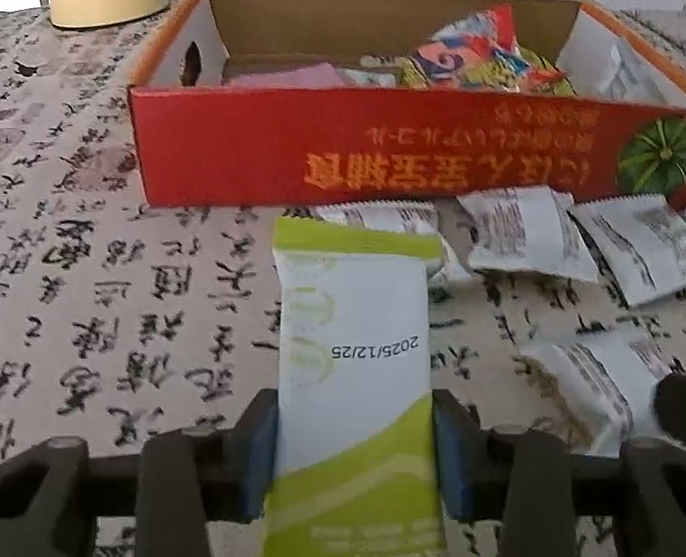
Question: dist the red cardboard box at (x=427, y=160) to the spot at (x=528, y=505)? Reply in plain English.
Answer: Taking depth into account, the red cardboard box at (x=427, y=160) and the spot at (x=528, y=505) are 0.244 m apart.

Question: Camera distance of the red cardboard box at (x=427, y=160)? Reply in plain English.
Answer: The red cardboard box at (x=427, y=160) sits 0.304 m from the camera.

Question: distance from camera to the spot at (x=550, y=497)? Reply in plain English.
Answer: By my estimate, the spot at (x=550, y=497) is 0.079 m from the camera.

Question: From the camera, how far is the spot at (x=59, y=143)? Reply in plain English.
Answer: The spot at (x=59, y=143) lies at roughly 0.376 m from the camera.

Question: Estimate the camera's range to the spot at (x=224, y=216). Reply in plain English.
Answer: Relative to the camera, the spot at (x=224, y=216) sits at a depth of 0.314 m.

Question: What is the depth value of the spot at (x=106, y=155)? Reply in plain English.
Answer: The spot at (x=106, y=155) has a depth from the camera of 0.362 m.

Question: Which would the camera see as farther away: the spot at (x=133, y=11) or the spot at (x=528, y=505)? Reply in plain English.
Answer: Between the spot at (x=133, y=11) and the spot at (x=528, y=505), the object deeper in the scene is the spot at (x=133, y=11).

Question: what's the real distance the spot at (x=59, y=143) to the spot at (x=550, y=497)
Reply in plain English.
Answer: Going straight from the spot at (x=59, y=143) to the spot at (x=550, y=497) covers 0.388 m.

